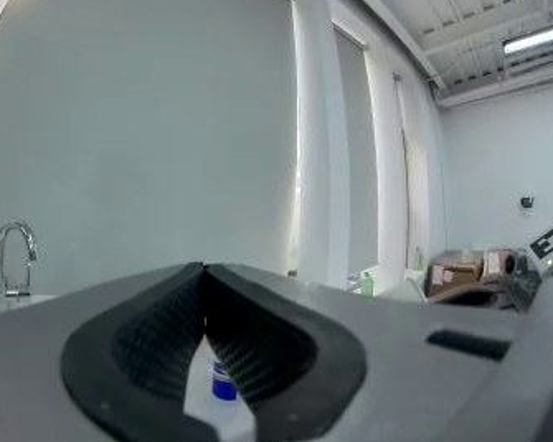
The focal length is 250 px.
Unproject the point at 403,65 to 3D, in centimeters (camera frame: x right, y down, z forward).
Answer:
(162.3, -169.3, 256.6)

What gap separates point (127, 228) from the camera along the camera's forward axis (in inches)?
32.09

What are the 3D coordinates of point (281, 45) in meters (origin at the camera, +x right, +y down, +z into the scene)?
(0.089, -1.079, 1.331)

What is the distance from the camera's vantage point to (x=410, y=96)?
9.182ft

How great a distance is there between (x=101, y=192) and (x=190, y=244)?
1.388 ft

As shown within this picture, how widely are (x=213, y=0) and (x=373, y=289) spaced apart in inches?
90.44

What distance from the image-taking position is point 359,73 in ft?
6.738

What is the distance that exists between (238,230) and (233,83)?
2.383 ft

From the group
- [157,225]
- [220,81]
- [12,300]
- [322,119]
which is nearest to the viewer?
[12,300]

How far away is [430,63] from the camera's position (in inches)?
109.11

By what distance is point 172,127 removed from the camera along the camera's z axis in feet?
2.916

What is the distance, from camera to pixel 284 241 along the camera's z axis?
1.444 metres

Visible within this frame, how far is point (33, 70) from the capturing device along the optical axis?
46.8 cm

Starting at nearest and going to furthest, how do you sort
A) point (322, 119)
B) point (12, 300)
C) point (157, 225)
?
point (12, 300) < point (157, 225) < point (322, 119)

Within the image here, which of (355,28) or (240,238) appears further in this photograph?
(355,28)

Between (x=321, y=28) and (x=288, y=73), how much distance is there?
421mm

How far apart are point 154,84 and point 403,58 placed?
2.983m

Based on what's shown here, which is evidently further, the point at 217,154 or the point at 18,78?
the point at 217,154

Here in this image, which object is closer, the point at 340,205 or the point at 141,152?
the point at 141,152

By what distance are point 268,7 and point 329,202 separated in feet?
4.222

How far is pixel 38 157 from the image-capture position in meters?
0.552

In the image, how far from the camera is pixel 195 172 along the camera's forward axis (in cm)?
99.3

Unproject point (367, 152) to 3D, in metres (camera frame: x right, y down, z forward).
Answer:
(0.777, -0.534, 2.076)
